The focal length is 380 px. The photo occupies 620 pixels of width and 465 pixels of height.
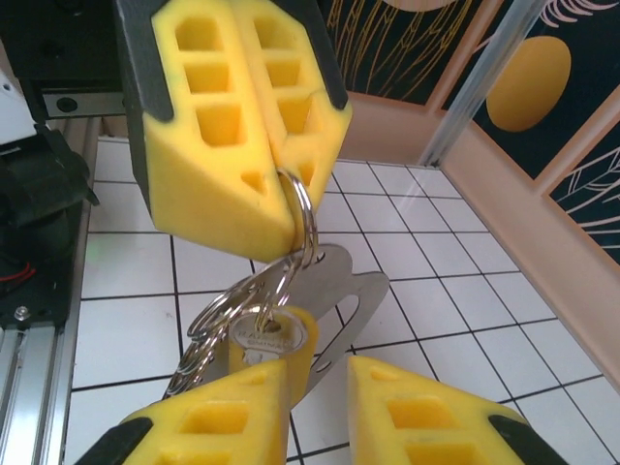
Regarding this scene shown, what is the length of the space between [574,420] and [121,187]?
69.0 cm

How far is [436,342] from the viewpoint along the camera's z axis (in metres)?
0.52

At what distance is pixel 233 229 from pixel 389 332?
1.489ft

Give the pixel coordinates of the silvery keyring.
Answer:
(308,219)

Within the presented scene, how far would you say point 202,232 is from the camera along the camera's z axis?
93mm

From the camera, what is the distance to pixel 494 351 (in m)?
0.54

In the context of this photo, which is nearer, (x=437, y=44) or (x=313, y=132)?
(x=313, y=132)

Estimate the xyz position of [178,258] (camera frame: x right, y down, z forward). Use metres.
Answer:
(-0.166, 0.027, 0.484)

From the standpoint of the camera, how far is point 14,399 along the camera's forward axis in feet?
1.07

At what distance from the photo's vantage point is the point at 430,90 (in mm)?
810

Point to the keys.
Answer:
[334, 292]

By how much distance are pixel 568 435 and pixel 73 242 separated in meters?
0.65

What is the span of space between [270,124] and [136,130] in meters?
0.03

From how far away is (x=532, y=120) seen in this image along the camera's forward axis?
727 millimetres

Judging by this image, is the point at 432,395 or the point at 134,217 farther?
the point at 134,217

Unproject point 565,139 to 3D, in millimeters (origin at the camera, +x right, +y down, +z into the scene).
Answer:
(453, -171, 672)

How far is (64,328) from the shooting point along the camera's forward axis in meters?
0.39

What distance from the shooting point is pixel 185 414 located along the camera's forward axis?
66 millimetres

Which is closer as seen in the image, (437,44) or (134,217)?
(134,217)
